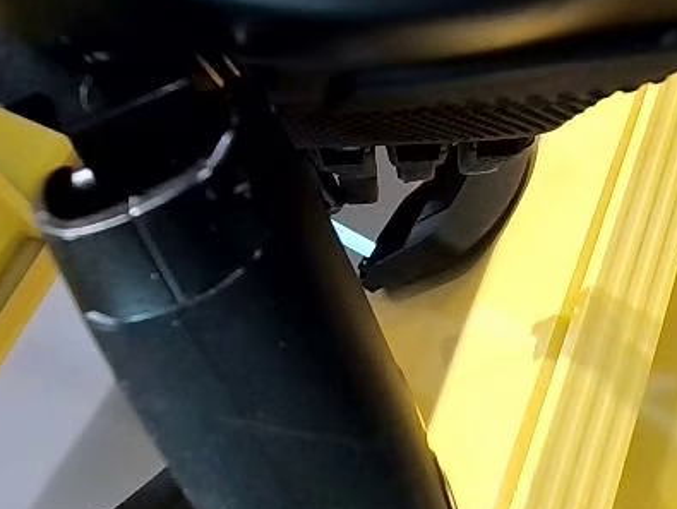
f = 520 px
Q1. Does point (650,110) lie farther from the camera than point (559,439)? Write 1 for yes and 0 for no.
A1. 1

Q2. Which is farther out, point (401,427) or point (609,367)?
A2. Point (609,367) is more distant.

Q3. Not the pixel distance, the real one: how far is point (537,393) from point (516,35)?
A3. roughly 241mm

Q4. closest to cam between point (537,393) and point (376,64)?
A4. Point (376,64) is in front.

Q5. If you stretched a string from point (559,439) straight to point (376,64), how long would it be?
A5. Just about 233mm.

